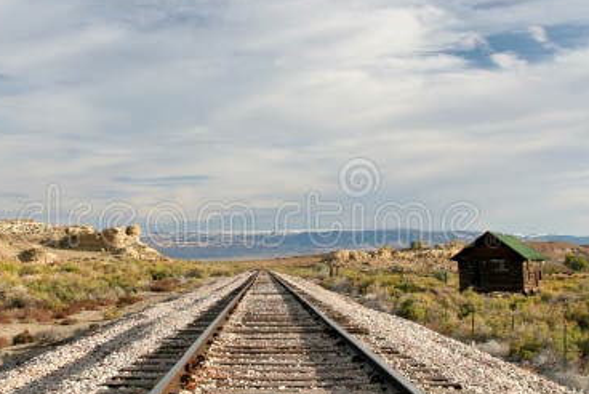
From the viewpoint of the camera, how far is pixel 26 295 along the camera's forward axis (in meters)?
25.0

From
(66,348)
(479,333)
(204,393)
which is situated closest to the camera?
(204,393)

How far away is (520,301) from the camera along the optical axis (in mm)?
24856

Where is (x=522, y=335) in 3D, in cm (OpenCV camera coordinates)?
(463, 284, 1556)

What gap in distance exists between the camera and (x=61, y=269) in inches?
1821

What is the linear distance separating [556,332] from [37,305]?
1606 cm

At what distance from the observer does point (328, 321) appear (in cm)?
1409

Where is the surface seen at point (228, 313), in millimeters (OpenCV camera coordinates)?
(-1502, 2611, 16725)

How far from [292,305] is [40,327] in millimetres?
6846

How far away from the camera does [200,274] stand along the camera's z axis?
6010 cm

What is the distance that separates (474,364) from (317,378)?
3244 millimetres

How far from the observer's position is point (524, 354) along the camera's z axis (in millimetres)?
13628

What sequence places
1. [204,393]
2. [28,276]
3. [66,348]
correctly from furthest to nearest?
[28,276] > [66,348] > [204,393]

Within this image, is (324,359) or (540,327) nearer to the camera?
(324,359)

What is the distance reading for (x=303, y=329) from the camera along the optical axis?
14271 millimetres

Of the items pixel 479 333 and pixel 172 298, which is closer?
pixel 479 333

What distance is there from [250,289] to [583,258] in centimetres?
5506

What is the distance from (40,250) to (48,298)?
4621 cm

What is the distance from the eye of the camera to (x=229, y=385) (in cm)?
830

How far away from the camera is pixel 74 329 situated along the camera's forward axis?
758 inches

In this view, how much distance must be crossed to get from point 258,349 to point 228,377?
2.50 metres

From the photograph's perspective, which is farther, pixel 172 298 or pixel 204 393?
pixel 172 298

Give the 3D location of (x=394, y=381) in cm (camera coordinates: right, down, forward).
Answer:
(101, 190, 772)
